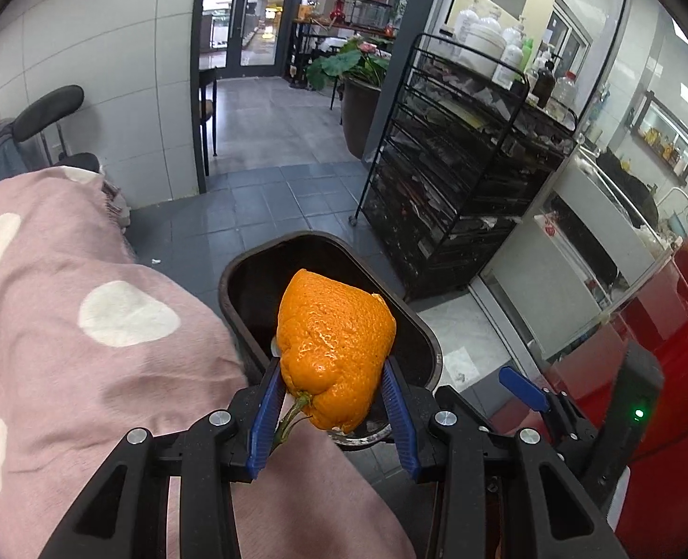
point (217, 227) distance to camera: 112.2 centimetres
spatial distance the dark brown trash bin near (235, 277) to the orange peel near (334, 347): 31.2 centimetres
deeper object, the dark brown trash bin near (235, 277) vs the orange peel near (334, 347): The dark brown trash bin
point (152, 304) observed depth: 15.9 centimetres
point (448, 215) range from camera: 79.0 centimetres
which farther point (383, 270) or point (463, 111): Point (383, 270)
range point (448, 215) to point (152, 304): 78.8 centimetres
